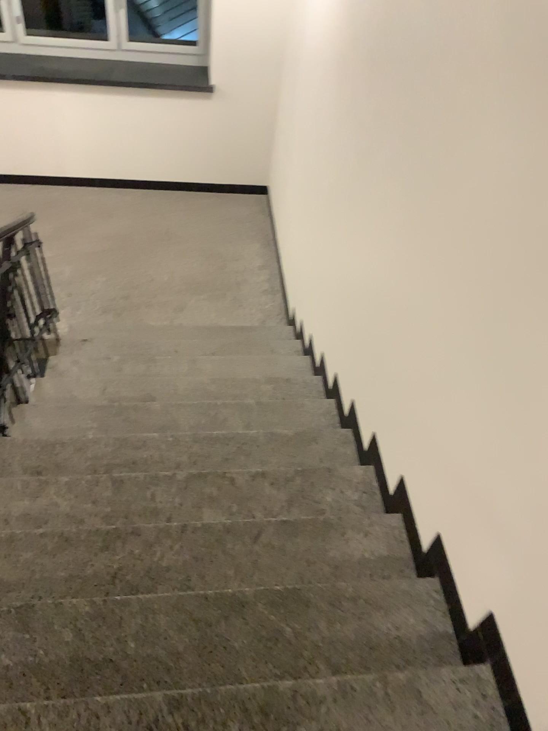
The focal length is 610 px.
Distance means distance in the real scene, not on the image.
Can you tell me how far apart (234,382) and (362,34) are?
1786 millimetres

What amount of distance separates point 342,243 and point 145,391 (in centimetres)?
127

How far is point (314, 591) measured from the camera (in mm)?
1856

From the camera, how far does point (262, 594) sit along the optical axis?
1835 mm

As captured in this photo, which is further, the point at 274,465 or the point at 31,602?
the point at 274,465

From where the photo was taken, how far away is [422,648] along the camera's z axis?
1.71m

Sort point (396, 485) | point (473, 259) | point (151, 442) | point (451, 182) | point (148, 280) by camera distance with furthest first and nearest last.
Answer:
point (148, 280), point (151, 442), point (396, 485), point (451, 182), point (473, 259)

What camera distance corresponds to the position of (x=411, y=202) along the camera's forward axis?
6.84 ft

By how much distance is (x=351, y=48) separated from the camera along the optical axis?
2.83 meters

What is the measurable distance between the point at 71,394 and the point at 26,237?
3.70ft

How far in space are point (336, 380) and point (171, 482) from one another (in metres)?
1.11

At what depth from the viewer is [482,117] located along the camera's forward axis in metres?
1.59

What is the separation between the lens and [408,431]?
212cm

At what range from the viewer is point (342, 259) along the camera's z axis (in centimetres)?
296

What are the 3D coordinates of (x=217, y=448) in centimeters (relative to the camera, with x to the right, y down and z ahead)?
(-25, 40, 269)

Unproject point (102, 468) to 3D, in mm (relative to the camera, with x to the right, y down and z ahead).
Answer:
(-692, 449, 2488)

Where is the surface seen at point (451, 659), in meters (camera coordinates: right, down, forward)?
(0.49, 0.83, 1.68)

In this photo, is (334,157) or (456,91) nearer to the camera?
(456,91)

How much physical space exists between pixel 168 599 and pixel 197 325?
263 cm

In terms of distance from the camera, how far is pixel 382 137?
238 cm

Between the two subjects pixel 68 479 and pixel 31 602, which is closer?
pixel 31 602

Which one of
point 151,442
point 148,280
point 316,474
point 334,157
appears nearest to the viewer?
point 316,474

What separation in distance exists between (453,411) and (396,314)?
1.83ft
